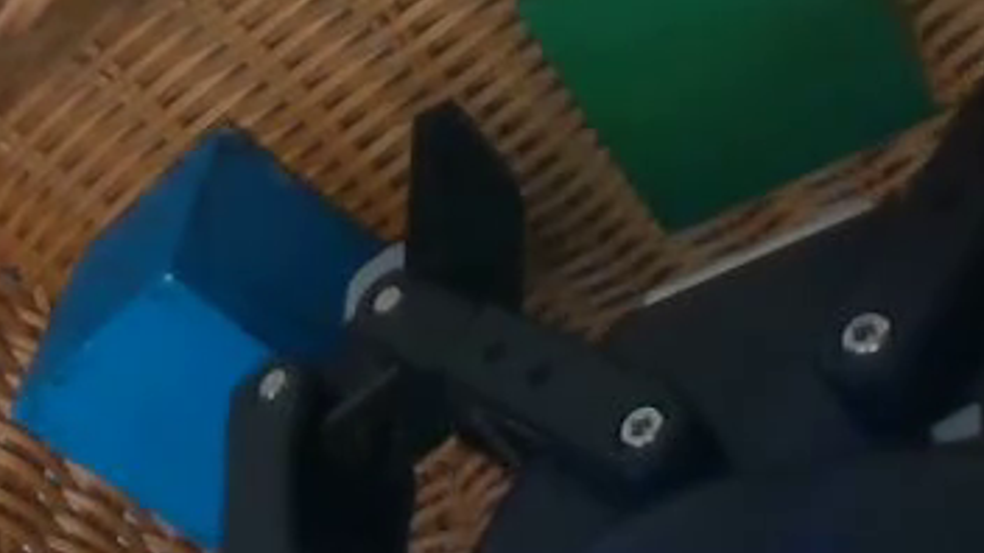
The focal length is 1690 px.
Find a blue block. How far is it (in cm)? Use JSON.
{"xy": [222, 277], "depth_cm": 30.1}
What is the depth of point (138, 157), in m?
0.342
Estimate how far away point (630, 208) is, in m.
0.343
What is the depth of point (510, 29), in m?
0.322
